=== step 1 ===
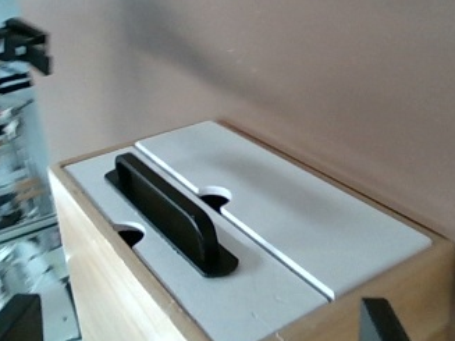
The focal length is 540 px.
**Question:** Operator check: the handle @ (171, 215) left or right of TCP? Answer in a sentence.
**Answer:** With respect to the fingers, the handle @ (171, 215) is located on the left.

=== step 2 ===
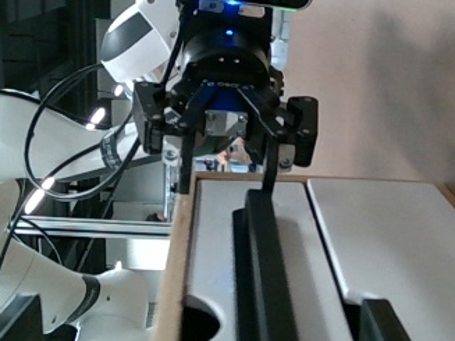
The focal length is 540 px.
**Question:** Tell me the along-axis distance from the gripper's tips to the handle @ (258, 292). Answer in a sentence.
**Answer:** Measured along the approach axis, the fingertips are short of the handle @ (258, 292) by 5.5 centimetres.

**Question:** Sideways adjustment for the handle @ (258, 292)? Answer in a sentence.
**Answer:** Measured sideways from the fingers, the position of the handle @ (258, 292) is 1.8 centimetres right.

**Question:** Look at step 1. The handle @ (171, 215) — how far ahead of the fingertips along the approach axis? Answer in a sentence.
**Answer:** The axial distance from the jaws to the handle @ (171, 215) is 24.8 centimetres.

